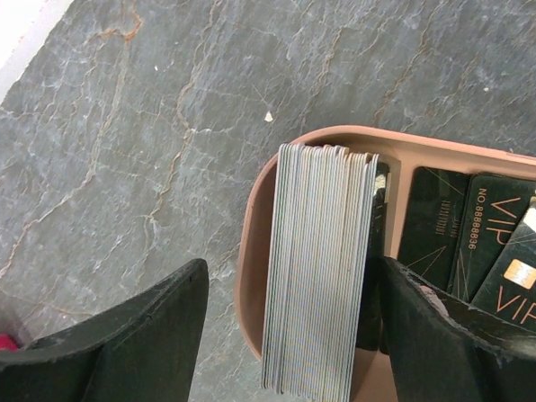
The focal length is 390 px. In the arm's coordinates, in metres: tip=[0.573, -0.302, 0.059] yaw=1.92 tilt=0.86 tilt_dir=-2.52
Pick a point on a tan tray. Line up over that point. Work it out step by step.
Tan tray: pixel (448, 159)
Going straight down, the gripper lands at: (291, 265)
Offset right in the image ≈ 0.057 m
Offset up in the image ≈ 0.041 m
Image right, in the arm's axes = (cos(yaw), sin(yaw)) = (cos(1.92), sin(1.92)) = (-0.342, 0.940)
Image up, in the arm's axes = (-sin(yaw), cos(yaw)) = (-0.940, -0.342)
Move = offset right × image right + offset up × image up = 0.057 × (-0.342, 0.940) + 0.041 × (-0.940, -0.342) = (-0.058, 0.040) m
Target = tip + move = (0.573, -0.302) + (-0.058, 0.040) = (0.515, -0.262) m
Length of the move = √((-0.058)² + 0.040²) = 0.070 m
Lined up before moving (within 0.02 m)? 0.070 ≥ 0.02, so no
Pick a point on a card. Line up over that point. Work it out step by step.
Card: pixel (440, 184)
Going straight down, the gripper lands at: (291, 265)
Offset right in the image ≈ 0.055 m
Offset up in the image ≈ 0.031 m
Image right, in the arm's axes = (cos(yaw), sin(yaw)) = (cos(1.92), sin(1.92)) = (-0.342, 0.940)
Image up, in the arm's axes = (-sin(yaw), cos(yaw)) = (-0.940, -0.342)
Move = offset right × image right + offset up × image up = 0.055 × (-0.342, 0.940) + 0.031 × (-0.940, -0.342) = (-0.048, 0.041) m
Target = tip + move = (0.573, -0.302) + (-0.048, 0.041) = (0.525, -0.261) m
Length of the move = √((-0.048)² + 0.041²) = 0.063 m
Lined up before moving (within 0.02 m)? 0.063 ≥ 0.02, so no
